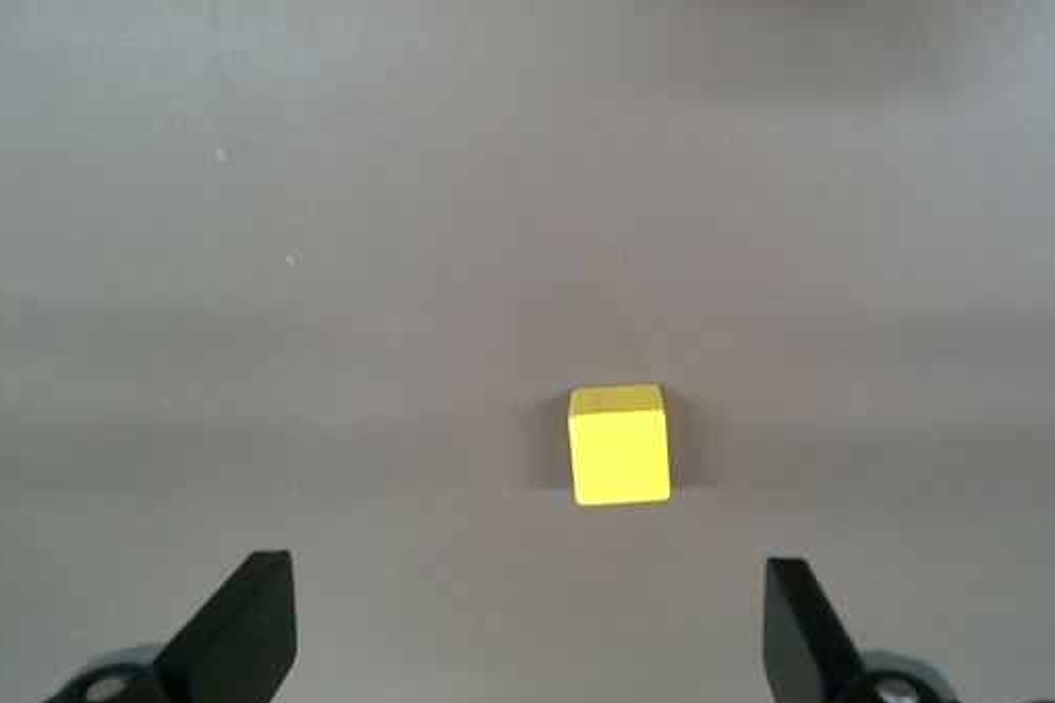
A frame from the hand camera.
Teleop here, how wide is the block so I can set the jaws? Tell me briefly.
Answer: Roughly 1.9 inches.
In this picture, how far from the camera is the block? Tell me briefly.
Answer: Somewhere near 16.2 inches.
